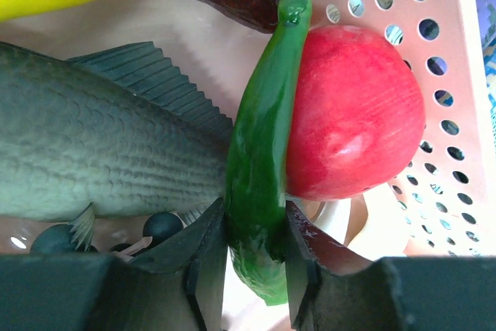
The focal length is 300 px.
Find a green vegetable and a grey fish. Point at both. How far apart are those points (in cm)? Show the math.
Green vegetable: pixel (260, 159), depth ≈ 10.4 cm
Grey fish: pixel (90, 138), depth ≈ 10.5 cm
Gap across the image ≈ 6.1 cm
Depth gap = 10.5 - 10.4 = 0.1 cm
Total distance = √(gap across the image² + depth gap²) = √(6.1² + 0.1²) = 6.1 cm
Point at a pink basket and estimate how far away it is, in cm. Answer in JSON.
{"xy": [462, 138], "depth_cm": 12.7}
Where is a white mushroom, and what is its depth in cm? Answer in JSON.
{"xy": [385, 226], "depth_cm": 20.6}
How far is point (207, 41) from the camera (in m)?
0.144
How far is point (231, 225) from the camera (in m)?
0.105
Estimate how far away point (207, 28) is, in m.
0.142
